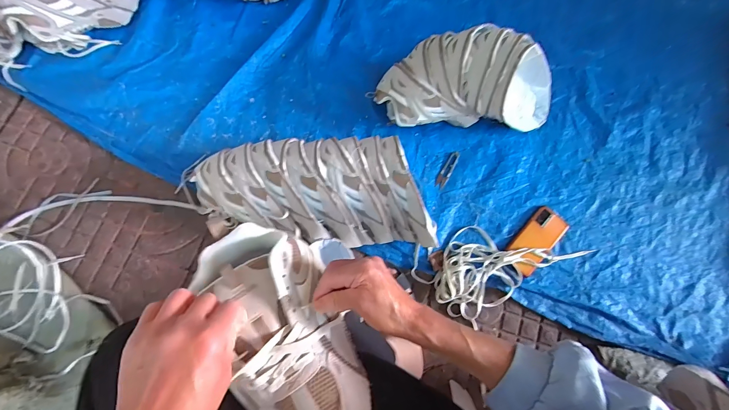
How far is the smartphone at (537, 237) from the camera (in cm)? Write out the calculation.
Edge pixels: (558, 214), (514, 266)
Real size parallel to the image plane ≈ 15.2 cm
Size in the image = √((558 − 514)² + (266 − 214)²) = 68 px
Focal length ≈ 320 px
Depth = focal length × real size ÷ size in the image = 320 × 15.2 ÷ 68 = 71.5 cm
